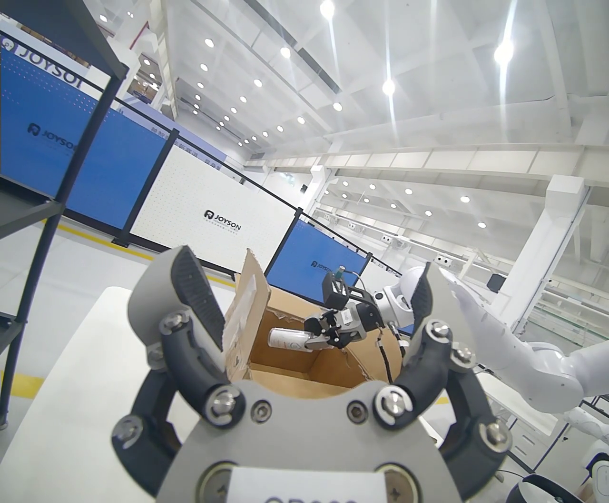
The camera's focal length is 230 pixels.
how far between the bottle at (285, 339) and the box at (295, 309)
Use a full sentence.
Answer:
As the crow flies, the bottle at (285, 339) to the box at (295, 309) is 0.169 m.
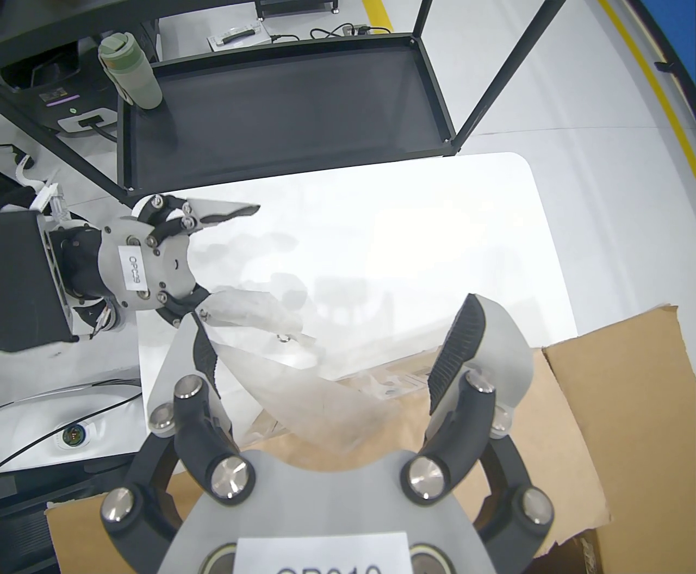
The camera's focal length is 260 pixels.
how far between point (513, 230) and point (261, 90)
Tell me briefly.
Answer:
As the crow flies, point (513, 230) to point (261, 90) is 0.660 m.
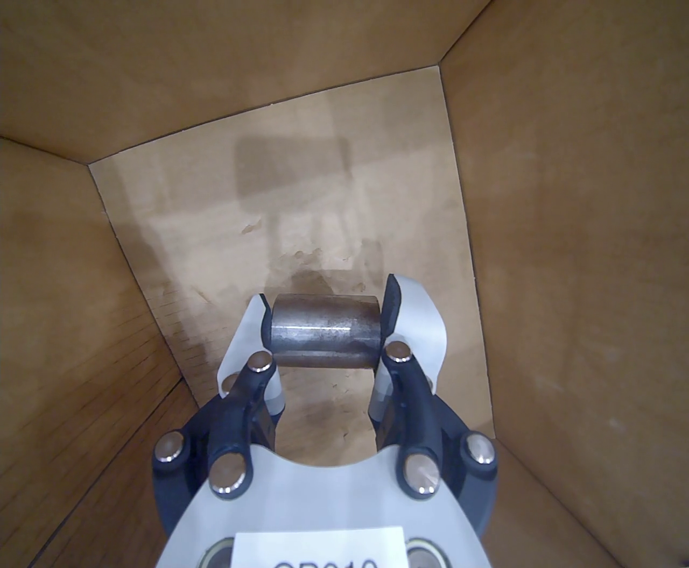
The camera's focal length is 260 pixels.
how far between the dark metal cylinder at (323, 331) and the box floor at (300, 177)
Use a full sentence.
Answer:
As the crow flies, the dark metal cylinder at (323, 331) to the box floor at (300, 177) is 0.100 m.
